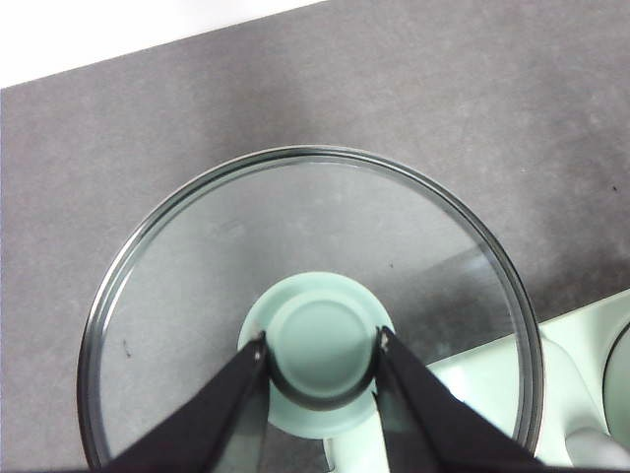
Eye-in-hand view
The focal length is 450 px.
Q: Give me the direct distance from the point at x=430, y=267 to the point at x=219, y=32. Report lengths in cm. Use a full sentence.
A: The actual distance between the point at x=430, y=267 and the point at x=219, y=32 is close to 32.1 centimeters.
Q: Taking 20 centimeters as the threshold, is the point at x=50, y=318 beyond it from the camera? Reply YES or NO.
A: YES
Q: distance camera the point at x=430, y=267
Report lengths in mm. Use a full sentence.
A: The point at x=430, y=267 is at a depth of 392 millimeters.
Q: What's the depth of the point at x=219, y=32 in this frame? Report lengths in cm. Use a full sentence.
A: The point at x=219, y=32 appears at a camera distance of 46.5 centimeters.
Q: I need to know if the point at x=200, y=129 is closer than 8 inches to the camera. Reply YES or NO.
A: NO
